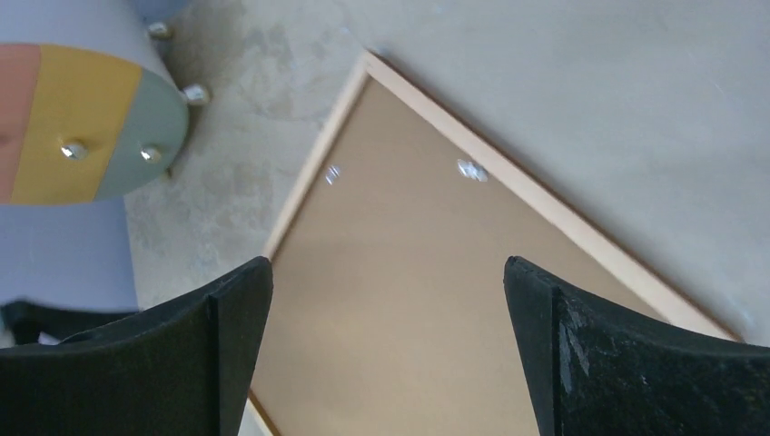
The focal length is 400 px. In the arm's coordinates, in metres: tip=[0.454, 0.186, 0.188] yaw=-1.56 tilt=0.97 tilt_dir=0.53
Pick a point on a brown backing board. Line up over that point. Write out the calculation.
Brown backing board: pixel (389, 354)
Where the gripper would land: (528, 226)
Gap right in the picture ≈ -0.127 m
Gap up in the picture ≈ -0.132 m
Picture right, in the arm's axes = (cos(yaw), sin(yaw)) = (cos(-1.56), sin(-1.56)) = (0.011, -1.000)
Picture up, in the arm's axes = (-sin(yaw), cos(yaw)) = (1.000, 0.011)
Move = gap right · picture right + gap up · picture up = -0.127 · (0.011, -1.000) + (-0.132) · (1.000, 0.011) = (-0.133, 0.126) m
Goal = tip + move = (0.454, 0.186) + (-0.133, 0.126) = (0.321, 0.312) m
Length of the move = √((-0.133)² + 0.126²) = 0.183 m
Lined up to begin with (within 0.02 m)? 0.183 ≥ 0.02, so no
